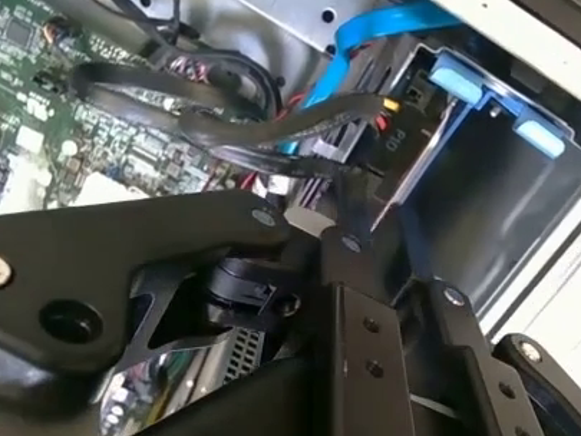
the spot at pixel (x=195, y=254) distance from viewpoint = 10 cm.
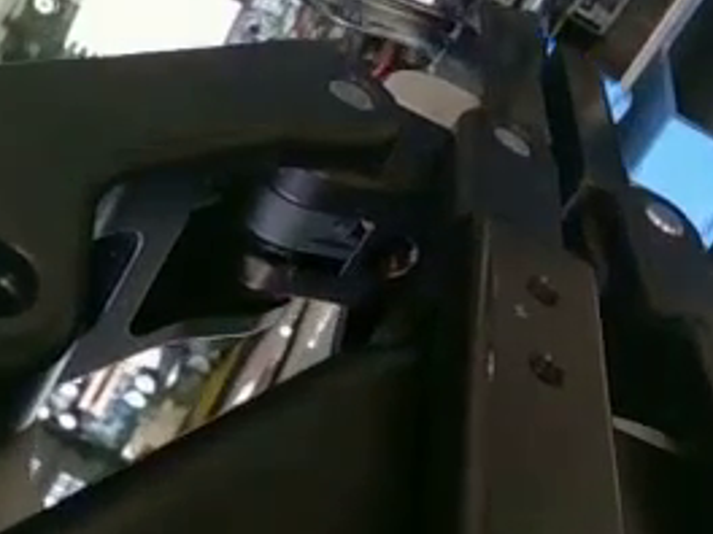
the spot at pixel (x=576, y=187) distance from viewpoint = 13 cm.
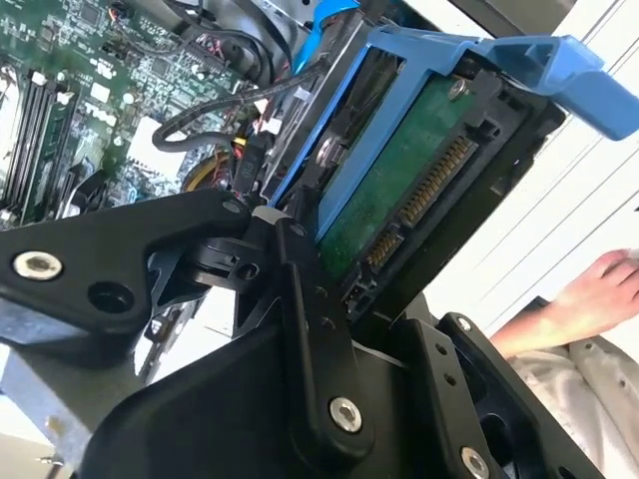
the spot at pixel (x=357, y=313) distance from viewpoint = 11 cm.
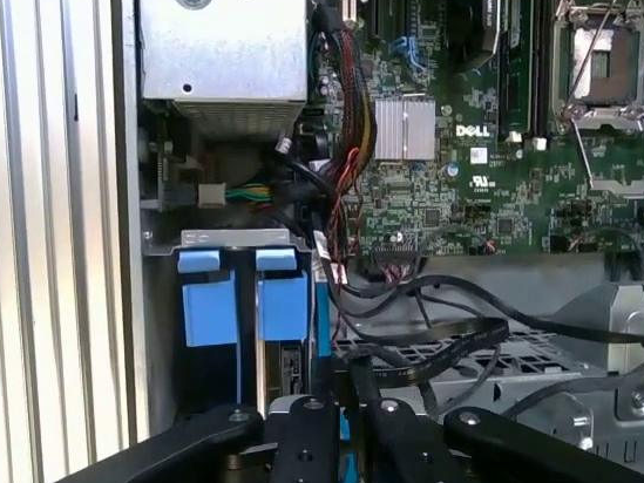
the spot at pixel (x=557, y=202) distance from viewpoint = 36 cm.
